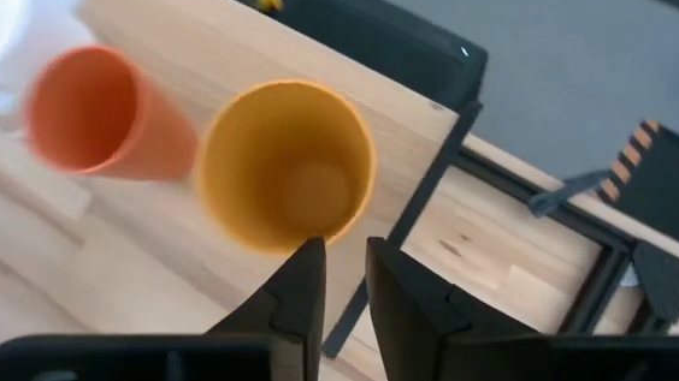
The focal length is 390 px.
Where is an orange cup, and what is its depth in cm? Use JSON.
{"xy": [108, 130], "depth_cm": 29.0}
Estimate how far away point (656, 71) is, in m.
1.354
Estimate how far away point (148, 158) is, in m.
0.262
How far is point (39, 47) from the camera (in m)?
0.283
